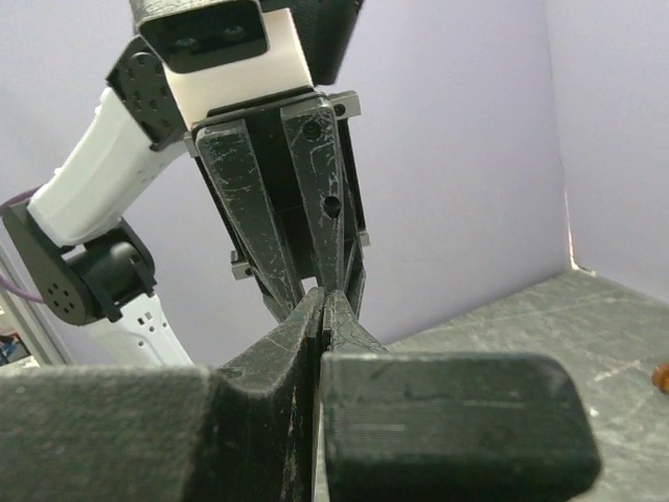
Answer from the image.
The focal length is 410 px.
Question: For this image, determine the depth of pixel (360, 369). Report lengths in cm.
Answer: 4.1 cm

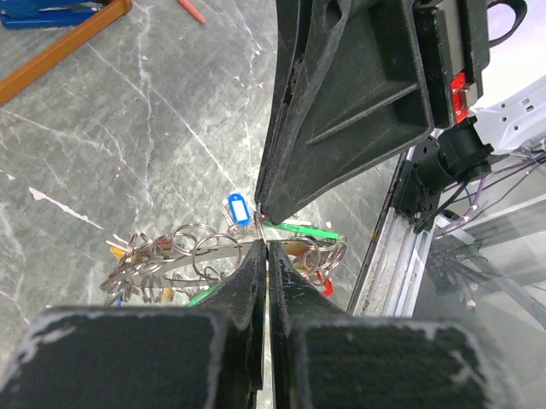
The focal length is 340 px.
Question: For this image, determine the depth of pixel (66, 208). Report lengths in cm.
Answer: 40.3 cm

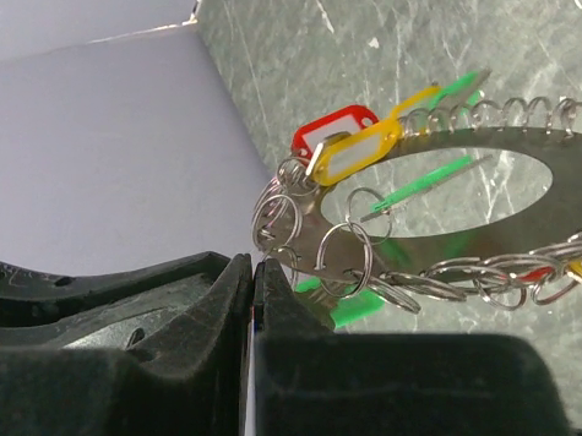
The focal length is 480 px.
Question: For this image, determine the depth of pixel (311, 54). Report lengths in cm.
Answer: 59.6 cm

